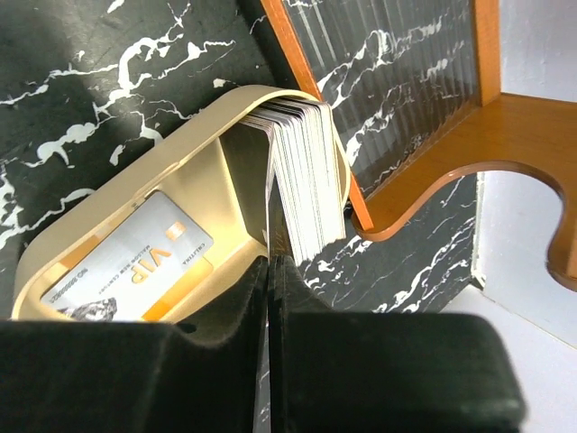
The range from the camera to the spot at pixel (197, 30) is 18 cm.
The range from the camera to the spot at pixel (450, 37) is 29 cm.
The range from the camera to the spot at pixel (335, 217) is 21 cm.
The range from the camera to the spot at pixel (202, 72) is 19 cm.
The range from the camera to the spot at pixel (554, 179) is 23 cm.
